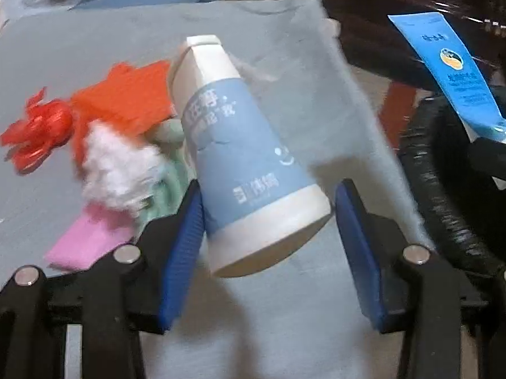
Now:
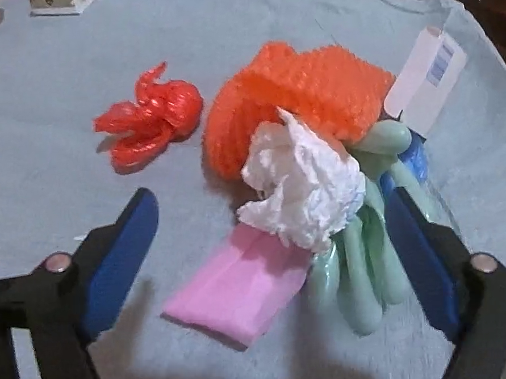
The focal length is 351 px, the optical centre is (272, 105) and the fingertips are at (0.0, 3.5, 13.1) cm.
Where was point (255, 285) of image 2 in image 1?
[94, 237]
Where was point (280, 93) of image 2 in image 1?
[91, 107]
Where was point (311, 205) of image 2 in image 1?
[106, 183]
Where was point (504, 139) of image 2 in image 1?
[325, 118]
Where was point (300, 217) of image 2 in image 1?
[101, 190]
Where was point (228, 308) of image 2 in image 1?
[77, 251]
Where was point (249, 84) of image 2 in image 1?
[75, 102]
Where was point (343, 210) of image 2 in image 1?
[143, 183]
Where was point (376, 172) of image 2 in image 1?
[172, 154]
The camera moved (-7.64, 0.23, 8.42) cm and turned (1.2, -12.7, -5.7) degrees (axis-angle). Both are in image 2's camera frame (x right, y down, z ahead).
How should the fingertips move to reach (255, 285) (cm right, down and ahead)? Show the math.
Match in image 1: (94, 237)
Lens distortion: too large to triangulate
Depth by eye ~ 15.1 cm
Right of the camera ~ -0.8 cm
Down from the camera ~ 8.6 cm
Offset = (right, down, depth) - fingertips = (-0.8, 8.6, 15.1) - (0.0, 3.5, 13.1) = (-0.8, 5.1, 2.0) cm
Between the fingers? no
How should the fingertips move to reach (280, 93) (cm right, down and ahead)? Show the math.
Match in image 1: (91, 107)
Lens distortion: too large to triangulate
Depth by eye ~ 16.0 cm
Right of the camera = (x - centre x) * depth / focal length = (280 - 272) * 16.0 / 351 = 0.4 cm
Down from the camera = (y - centre y) * depth / focal length = (93 - 105) * 16.0 / 351 = -0.5 cm
Offset = (right, down, depth) - fingertips = (0.4, -0.5, 16.0) - (0.0, 3.5, 13.1) = (0.4, -4.0, 2.9) cm
Between the fingers? no
